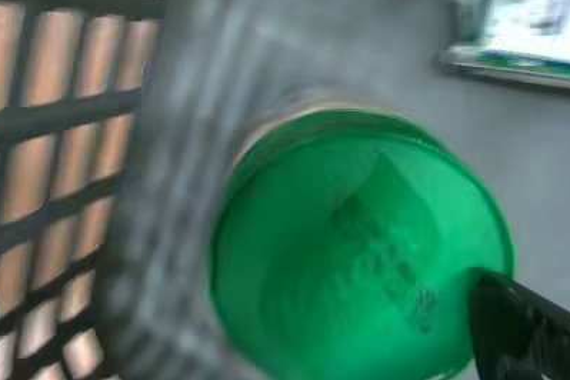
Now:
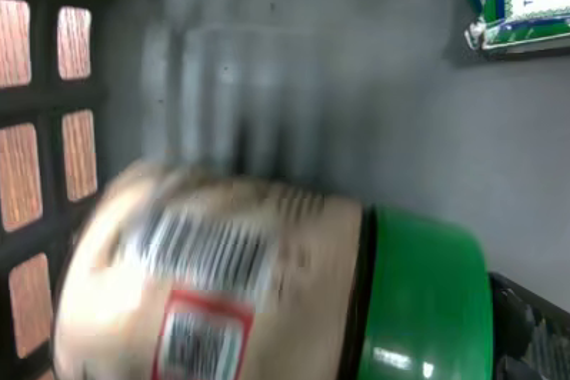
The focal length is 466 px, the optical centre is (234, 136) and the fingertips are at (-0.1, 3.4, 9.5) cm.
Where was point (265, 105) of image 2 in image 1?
[287, 61]
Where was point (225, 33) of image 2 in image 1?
out of view
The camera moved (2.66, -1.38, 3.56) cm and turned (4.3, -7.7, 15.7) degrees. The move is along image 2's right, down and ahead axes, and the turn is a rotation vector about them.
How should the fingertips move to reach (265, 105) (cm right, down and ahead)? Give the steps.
Same point in image 1: (287, 61)
Lens distortion: small
Without the rotation = (287, 61) rotated by (-4.3, 7.7, -15.7) degrees = (332, 75)
Shift in x = 332 - 265 = 67 px
Pixels from centre = 332 - 234 = 98 px
Depth = (focal length × move right - pixels from centre × move ahead) / shift = (466 × 2.66 - 98 × 3.56) / 67 = (1239.56 - 348.88) / 67 = 890.68 / 67 = 13.3 cm
Right of the camera = (x - centre x) × depth / focal length = (265 - 234) × 13.3 / 466 = 0.9 cm
Down from the camera = (y - centre y) × depth / focal length = (105 - 136) × 13.3 / 466 = -0.9 cm
From the fingertips = (right, down, depth) - fingertips = (0.9, -0.9, 13.3) - (-0.1, 3.4, 9.5) = (1.0, -4.3, 3.8) cm
Between the fingers? no
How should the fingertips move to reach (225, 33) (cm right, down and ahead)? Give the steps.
Same point in image 1: out of view, so can't triangulate
Depth by eye ≈ 14.0 cm
Right of the camera = (x - centre x) × depth / focal length = (225 - 234) × 14.0 / 466 = -0.3 cm
Down from the camera = (y - centre y) × depth / focal length = (33 - 136) × 14.0 / 466 = -3.1 cm
From the fingertips = (right, down, depth) - fingertips = (-0.3, -3.1, 14.0) - (-0.1, 3.4, 9.5) = (-0.2, -6.5, 4.5) cm
Between the fingers? no
